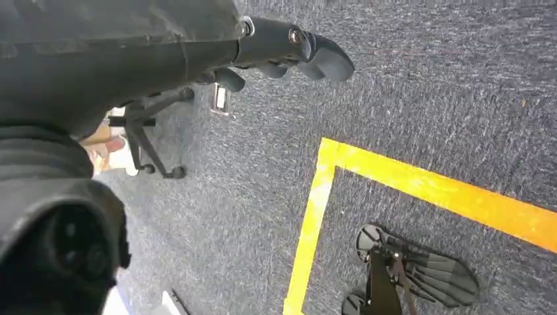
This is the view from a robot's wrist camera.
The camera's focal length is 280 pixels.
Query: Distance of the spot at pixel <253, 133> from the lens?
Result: 76.9 centimetres
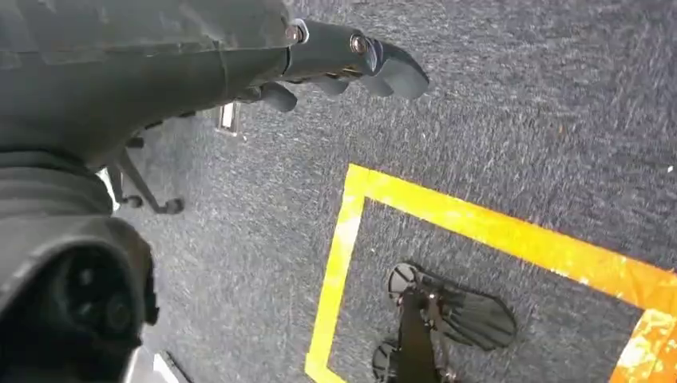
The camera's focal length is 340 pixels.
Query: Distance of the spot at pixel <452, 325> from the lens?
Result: 54.0 centimetres
